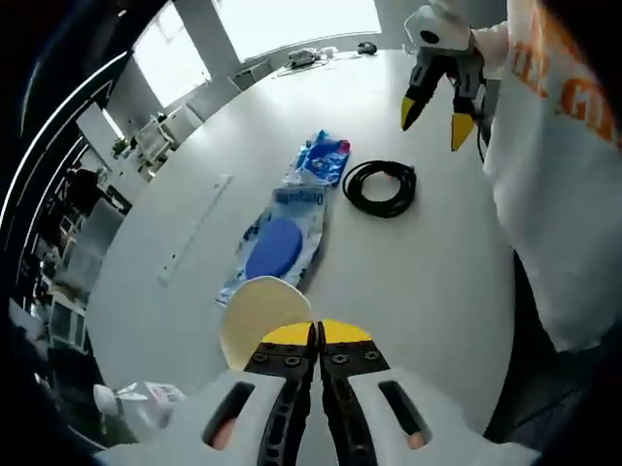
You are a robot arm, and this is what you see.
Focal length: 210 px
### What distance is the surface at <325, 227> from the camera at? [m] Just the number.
0.298

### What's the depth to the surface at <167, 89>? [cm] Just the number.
235.4

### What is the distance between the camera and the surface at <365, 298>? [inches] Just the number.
9.0

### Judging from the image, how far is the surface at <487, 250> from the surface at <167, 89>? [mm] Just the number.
4559

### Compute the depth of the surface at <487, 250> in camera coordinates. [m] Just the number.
0.206

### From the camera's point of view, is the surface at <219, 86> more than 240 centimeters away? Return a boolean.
false

